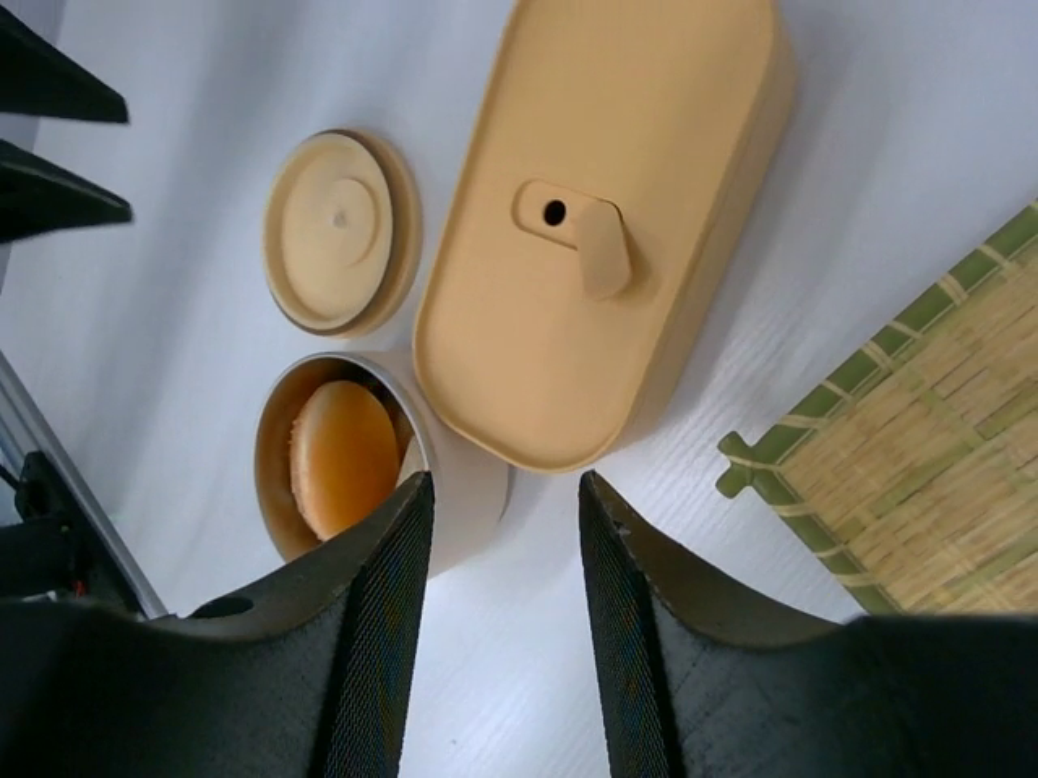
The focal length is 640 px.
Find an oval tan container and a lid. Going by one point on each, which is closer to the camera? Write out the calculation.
Oval tan container: pixel (633, 117), depth ≈ 21.3 cm
Lid: pixel (344, 214), depth ≈ 34.0 cm
Depths: 21.3 < 34.0
Answer: oval tan container
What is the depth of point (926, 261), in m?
0.212
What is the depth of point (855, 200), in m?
0.222
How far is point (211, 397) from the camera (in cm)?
43.4
